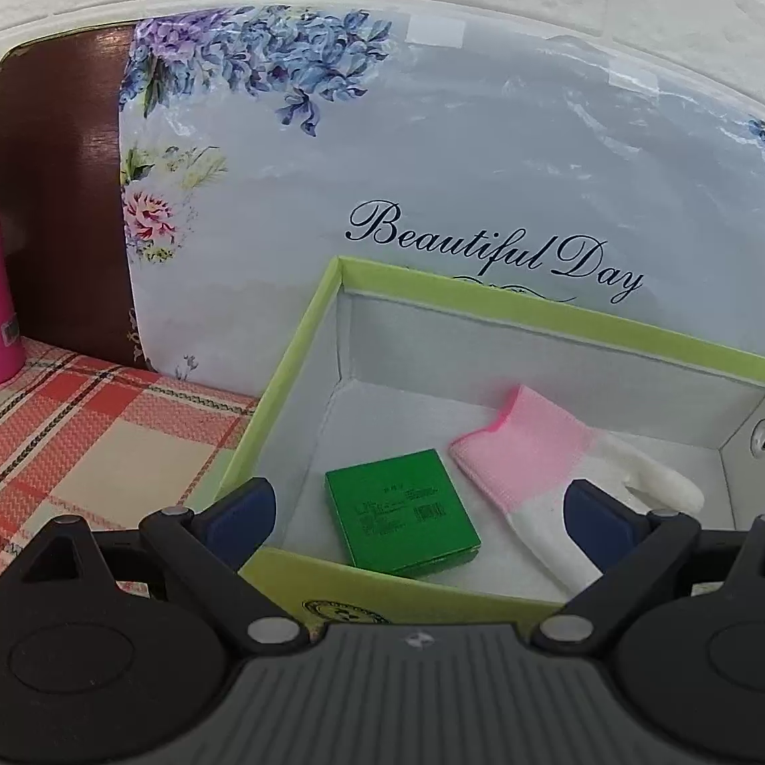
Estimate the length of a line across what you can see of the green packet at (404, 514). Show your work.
Real span ≈ 6.1 cm
Edge pixels: (340, 535), (459, 498)
Apparent span = √((459 − 340)² + (535 − 498)²) = 125 px
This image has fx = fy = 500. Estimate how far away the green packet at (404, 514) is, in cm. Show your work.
Distance = focal length × real span ÷ apparent span = 500 × 6.1 ÷ 125 = 24.4 cm
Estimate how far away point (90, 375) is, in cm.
31.8
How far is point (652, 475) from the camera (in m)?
0.260
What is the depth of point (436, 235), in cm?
27.1
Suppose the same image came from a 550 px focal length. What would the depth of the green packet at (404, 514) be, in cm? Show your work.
Distance = focal length × real span ÷ apparent span = 550 × 6.1 ÷ 125 = 26.8 cm
